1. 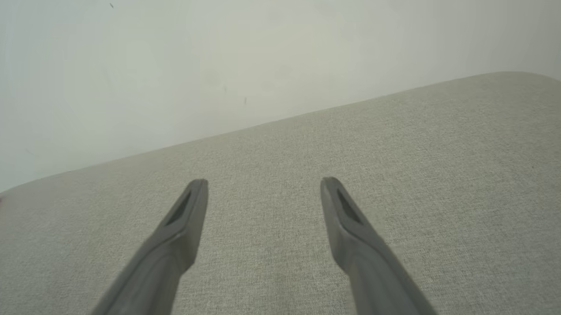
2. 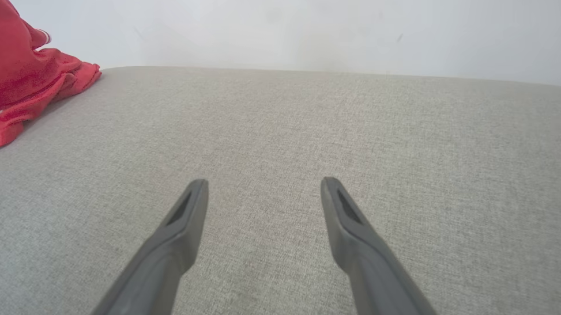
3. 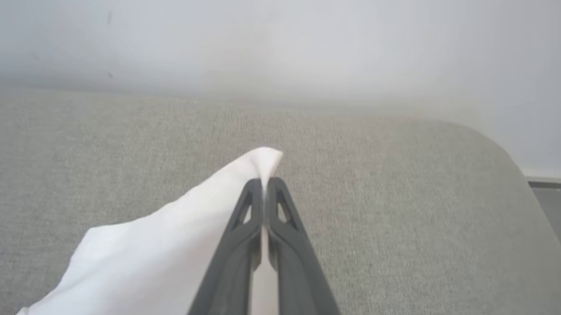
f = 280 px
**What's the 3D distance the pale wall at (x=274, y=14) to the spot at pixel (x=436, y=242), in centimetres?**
29.5 cm

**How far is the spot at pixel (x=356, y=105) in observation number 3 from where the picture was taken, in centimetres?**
45.8 cm

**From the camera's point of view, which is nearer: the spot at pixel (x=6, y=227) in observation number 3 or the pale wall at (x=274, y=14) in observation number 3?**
the spot at pixel (x=6, y=227) in observation number 3

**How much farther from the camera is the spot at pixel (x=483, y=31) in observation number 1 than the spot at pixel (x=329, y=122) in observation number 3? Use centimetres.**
24.3 cm

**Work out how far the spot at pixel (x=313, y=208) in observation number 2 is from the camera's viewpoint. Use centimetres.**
18.4 cm

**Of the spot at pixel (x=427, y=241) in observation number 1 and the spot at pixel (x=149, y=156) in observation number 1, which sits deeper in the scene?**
the spot at pixel (x=149, y=156) in observation number 1

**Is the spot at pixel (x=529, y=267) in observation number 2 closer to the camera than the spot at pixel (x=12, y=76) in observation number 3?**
yes

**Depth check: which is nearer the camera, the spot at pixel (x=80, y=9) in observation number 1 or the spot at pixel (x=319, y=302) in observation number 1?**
the spot at pixel (x=319, y=302) in observation number 1

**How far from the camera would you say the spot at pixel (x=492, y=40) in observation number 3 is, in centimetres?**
37.7 cm

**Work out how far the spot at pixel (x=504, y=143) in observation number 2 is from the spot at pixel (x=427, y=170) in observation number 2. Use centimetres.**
6.9 cm

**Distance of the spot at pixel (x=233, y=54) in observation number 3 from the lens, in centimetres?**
37.9 cm

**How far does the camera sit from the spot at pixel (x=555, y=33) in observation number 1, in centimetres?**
54.1 cm

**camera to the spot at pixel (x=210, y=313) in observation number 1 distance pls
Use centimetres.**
19.5 cm

